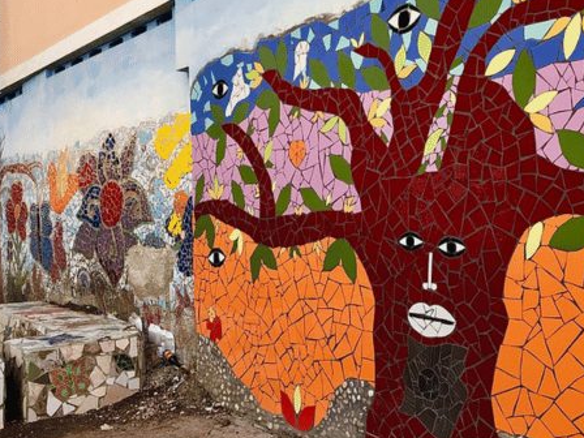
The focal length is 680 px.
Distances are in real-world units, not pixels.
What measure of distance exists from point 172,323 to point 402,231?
8.77ft

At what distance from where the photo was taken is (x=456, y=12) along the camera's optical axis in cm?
293

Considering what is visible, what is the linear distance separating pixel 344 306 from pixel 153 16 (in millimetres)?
3170

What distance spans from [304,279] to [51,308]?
12.2ft

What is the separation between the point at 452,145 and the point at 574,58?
652 millimetres

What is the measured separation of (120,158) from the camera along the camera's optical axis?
6.00 metres

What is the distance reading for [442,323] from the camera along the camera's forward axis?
305 centimetres

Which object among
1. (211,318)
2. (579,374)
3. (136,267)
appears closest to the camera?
(579,374)

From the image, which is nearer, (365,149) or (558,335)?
(558,335)

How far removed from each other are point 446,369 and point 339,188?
108cm

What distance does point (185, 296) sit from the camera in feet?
17.0

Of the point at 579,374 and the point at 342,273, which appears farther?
the point at 342,273

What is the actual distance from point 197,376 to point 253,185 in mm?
1498

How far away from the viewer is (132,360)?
4898mm

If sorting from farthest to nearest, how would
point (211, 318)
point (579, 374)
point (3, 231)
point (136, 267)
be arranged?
point (3, 231)
point (136, 267)
point (211, 318)
point (579, 374)

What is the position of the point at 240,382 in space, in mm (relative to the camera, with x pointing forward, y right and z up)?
(4328, -324, -1031)

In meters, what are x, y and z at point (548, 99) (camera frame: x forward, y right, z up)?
(2.60, 1.00, 0.47)

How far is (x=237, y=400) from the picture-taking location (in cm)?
435

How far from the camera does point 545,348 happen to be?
2652 mm

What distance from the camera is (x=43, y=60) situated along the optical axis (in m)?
7.27

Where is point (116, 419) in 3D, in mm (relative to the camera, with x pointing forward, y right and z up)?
(4514, -1143, -1305)

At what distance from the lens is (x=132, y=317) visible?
5873mm

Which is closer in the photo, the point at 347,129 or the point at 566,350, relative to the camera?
the point at 566,350
